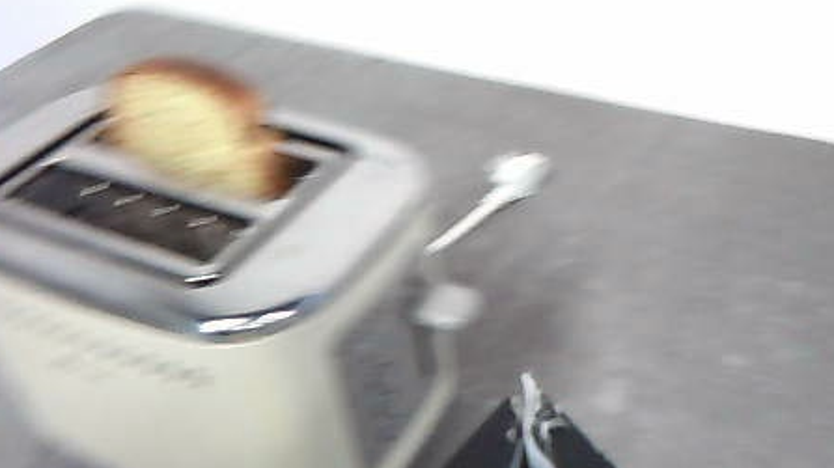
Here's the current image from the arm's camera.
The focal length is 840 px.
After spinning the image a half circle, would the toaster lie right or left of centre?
right

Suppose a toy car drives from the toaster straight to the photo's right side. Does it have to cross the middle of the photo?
yes

